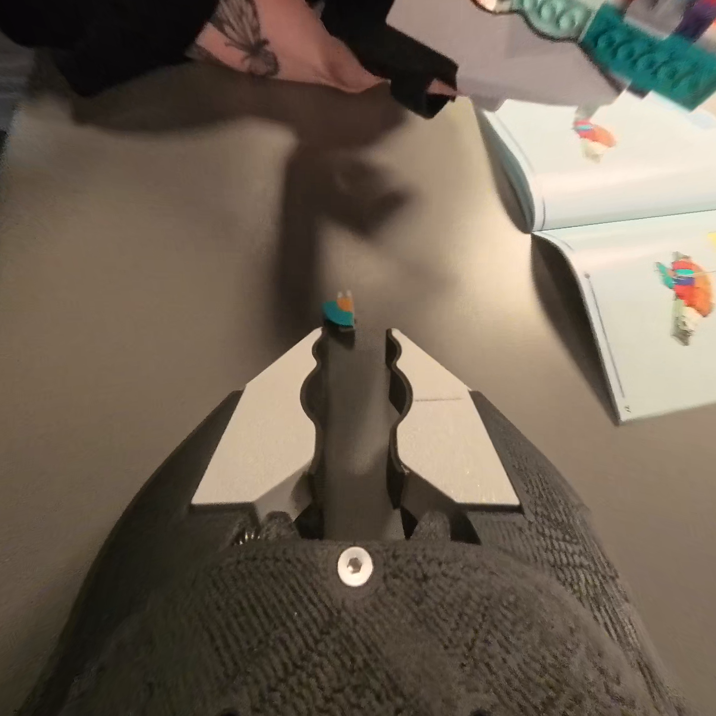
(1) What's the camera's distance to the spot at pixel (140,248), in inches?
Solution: 6.7 in from the camera.
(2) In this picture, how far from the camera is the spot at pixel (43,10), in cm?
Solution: Close to 17.8 cm.
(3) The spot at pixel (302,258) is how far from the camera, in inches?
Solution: Around 6.9 in.
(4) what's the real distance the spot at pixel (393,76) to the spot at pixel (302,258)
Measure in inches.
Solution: Looks like 3.8 in.
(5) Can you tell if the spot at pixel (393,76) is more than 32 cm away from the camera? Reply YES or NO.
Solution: NO.
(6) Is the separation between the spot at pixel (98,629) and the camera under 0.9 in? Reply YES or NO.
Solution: NO.
